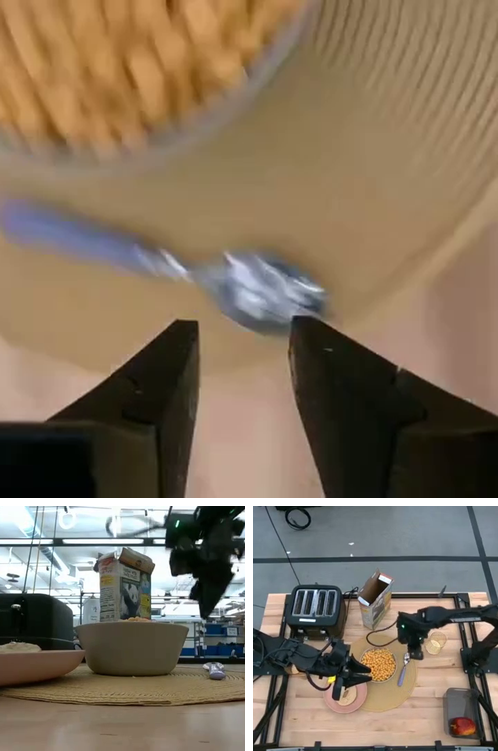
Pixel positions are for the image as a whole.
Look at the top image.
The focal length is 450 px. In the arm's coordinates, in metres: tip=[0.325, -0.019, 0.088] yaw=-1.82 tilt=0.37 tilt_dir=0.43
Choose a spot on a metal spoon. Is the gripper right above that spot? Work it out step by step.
Metal spoon: pixel (177, 266)
Going straight down, the gripper lands at: (277, 280)
Gap right in the picture ~ -0.048 m
Gap up in the picture ~ 0.004 m
Picture right, in the arm's axes = (cos(yaw), sin(yaw)) = (cos(-1.82), sin(-1.82)) = (-0.247, -0.969)
Picture up, in the arm's axes = (-sin(yaw), cos(yaw)) = (0.969, -0.247)
Move = gap right * picture right + gap up * picture up = -0.048 * (-0.247, -0.969) + 0.004 * (0.969, -0.247) = (0.016, 0.046) m
New position = tip + move = (0.325, -0.019) + (0.016, 0.046) = (0.341, 0.027) m
Length of the move = sqrt(0.016**2 + 0.046**2) = 0.049 m
Lined up (within 0.02 m)? 0.049 >= 0.02, so no
